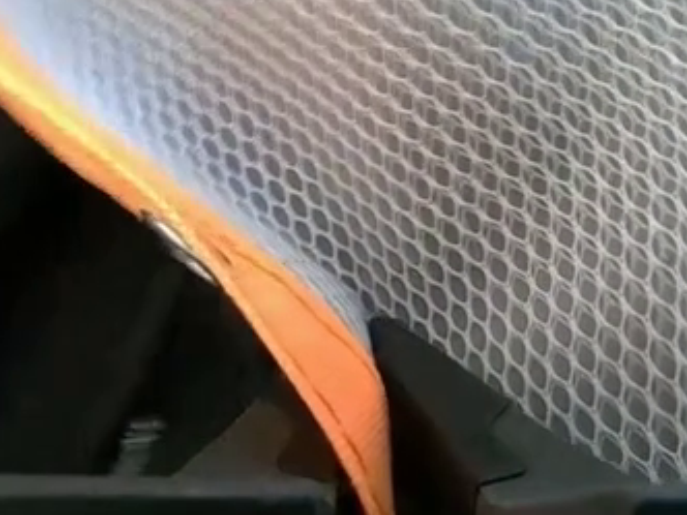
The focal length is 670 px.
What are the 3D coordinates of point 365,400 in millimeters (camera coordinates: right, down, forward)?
(2, 17, 82)

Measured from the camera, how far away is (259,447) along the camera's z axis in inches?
2.58

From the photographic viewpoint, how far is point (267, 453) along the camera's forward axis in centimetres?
6.4

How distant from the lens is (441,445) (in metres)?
0.068

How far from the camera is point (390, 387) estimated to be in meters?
0.084

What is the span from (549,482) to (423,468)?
1.4 centimetres

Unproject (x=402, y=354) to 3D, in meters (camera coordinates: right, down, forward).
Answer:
(0.008, 0.013, 0.091)

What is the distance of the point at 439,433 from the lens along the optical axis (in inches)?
2.75

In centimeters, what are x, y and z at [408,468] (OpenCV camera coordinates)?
(0.7, 2.3, 7.5)

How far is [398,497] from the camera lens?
0.078 metres

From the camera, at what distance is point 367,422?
80mm

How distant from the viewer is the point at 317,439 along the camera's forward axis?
0.222ft

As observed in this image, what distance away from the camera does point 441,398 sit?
7.8 centimetres
